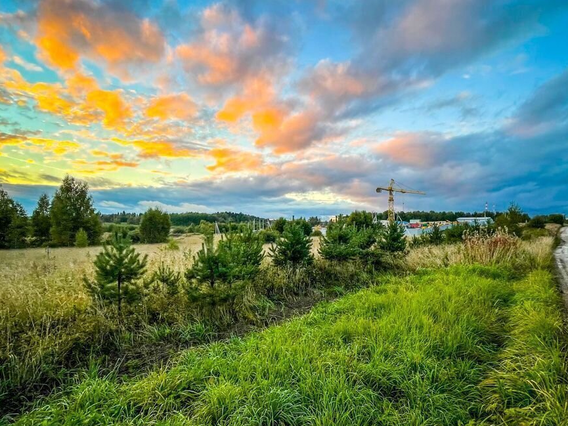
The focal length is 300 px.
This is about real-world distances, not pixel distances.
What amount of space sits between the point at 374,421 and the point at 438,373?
117 centimetres

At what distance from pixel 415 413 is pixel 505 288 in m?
6.70

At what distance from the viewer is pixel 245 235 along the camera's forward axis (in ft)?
31.4

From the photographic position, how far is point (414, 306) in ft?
19.3

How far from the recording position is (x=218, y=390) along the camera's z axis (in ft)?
11.3

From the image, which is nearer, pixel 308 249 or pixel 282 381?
pixel 282 381

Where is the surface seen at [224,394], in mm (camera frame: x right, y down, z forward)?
(-628, 2012, 3426)

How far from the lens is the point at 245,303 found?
760 centimetres

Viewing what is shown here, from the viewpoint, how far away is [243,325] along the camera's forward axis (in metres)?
6.64

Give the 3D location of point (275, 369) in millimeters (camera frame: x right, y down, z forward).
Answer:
(-85, 2036, 3957)

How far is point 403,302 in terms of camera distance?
20.5ft

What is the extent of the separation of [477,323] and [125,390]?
17.8ft

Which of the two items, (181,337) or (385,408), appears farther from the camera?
(181,337)

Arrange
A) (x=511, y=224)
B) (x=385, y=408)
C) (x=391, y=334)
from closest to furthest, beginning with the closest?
(x=385, y=408) → (x=391, y=334) → (x=511, y=224)

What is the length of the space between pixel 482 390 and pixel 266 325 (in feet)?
13.8

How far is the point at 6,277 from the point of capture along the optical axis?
7.71 meters

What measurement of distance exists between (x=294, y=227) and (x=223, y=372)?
712cm

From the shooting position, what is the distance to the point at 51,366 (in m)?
4.58

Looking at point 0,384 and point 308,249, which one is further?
point 308,249

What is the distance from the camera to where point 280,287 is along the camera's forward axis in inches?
377

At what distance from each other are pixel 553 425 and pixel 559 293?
23.6ft

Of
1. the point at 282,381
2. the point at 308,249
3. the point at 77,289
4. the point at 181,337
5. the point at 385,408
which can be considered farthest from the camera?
the point at 308,249

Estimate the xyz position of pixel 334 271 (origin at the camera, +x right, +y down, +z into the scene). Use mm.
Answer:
(2021, 2284, 11626)
